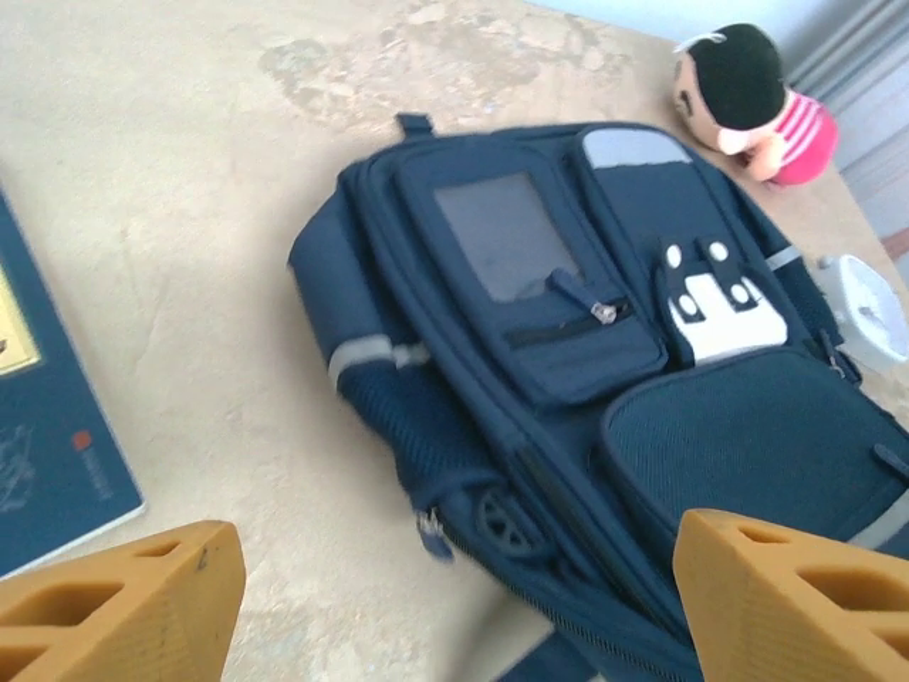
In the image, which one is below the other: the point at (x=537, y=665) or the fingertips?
the point at (x=537, y=665)

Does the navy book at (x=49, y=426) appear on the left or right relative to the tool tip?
left

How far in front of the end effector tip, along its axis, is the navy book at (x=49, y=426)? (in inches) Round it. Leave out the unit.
5

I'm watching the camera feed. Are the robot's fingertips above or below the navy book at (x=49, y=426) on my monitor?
below

